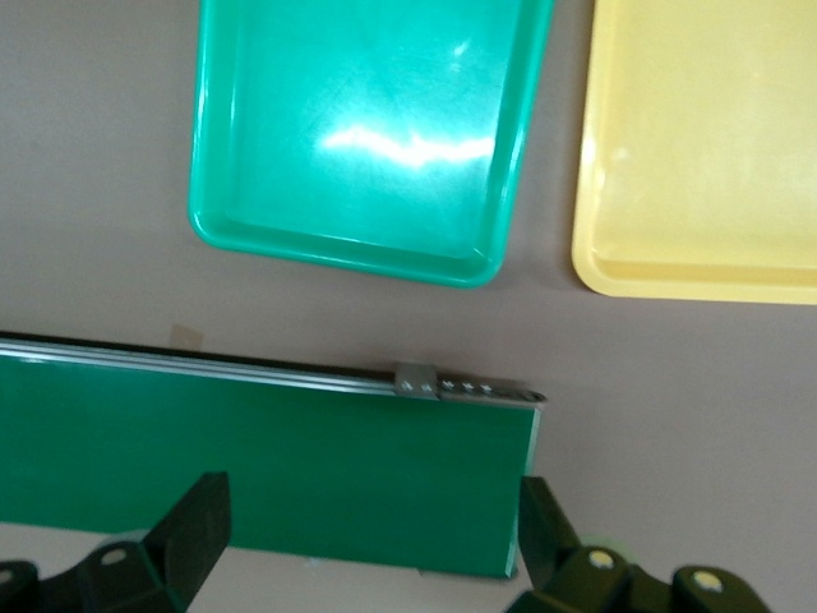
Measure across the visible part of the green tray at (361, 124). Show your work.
Actual size ≈ 25.1 cm
Edge pixels: (195, 122), (523, 144)
Apparent size = √((523 − 195)² + (144 − 122)²) = 329 px
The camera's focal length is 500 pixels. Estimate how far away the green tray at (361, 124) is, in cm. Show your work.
Depth = focal length × actual size ÷ apparent size = 500 × 25.1 ÷ 329 = 38.1 cm
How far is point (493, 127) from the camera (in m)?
0.388
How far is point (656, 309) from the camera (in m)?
0.414
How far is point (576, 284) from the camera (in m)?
0.413
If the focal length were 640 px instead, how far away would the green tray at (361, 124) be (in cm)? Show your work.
Depth = focal length × actual size ÷ apparent size = 640 × 25.1 ÷ 329 = 48.8 cm
